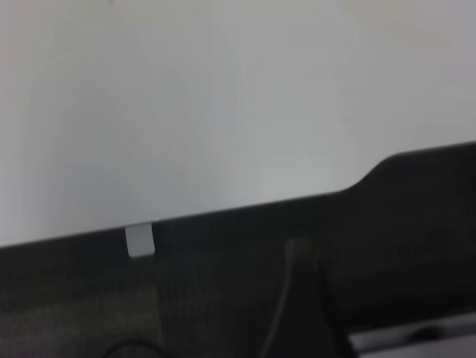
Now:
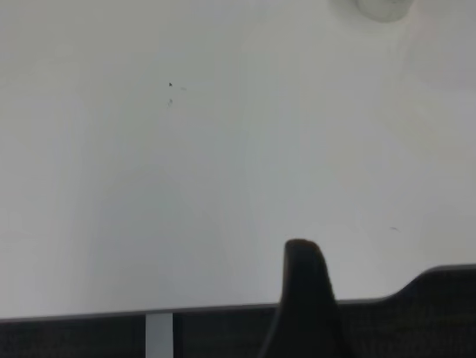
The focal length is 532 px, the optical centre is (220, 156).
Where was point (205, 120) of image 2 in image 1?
[153, 18]
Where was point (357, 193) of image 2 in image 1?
[318, 86]
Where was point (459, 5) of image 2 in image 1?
out of view
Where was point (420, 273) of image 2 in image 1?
[380, 162]
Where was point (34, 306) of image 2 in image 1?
[3, 232]
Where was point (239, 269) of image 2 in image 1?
[204, 175]
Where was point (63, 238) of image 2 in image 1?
[20, 161]
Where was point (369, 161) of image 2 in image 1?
[329, 50]
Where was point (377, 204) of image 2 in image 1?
[338, 96]
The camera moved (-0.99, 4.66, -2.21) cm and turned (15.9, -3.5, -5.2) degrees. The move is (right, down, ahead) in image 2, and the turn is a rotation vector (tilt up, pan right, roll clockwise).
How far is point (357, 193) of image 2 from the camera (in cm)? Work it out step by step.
In image 1: (318, 86)
Lens distortion: small
Corrected for the turn = (318, 86) rotated by (-15.9, 3.5, 5.2) degrees = (352, 245)
Parallax in y = 245 - 193 = 52 px
Pixels from centre = 245 - 156 = 89 px
Depth = (focal length × move down - pixels from centre × move ahead) / parallax = (532 × 4.66 - 89 × (-2.21)) / 52 = (2479.12 - (-196.69)) / 52 = 2675.81 / 52 = 51.5 cm
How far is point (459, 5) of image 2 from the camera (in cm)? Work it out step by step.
In image 1: out of view, so can't triangulate
Depth ≈ 60.1 cm
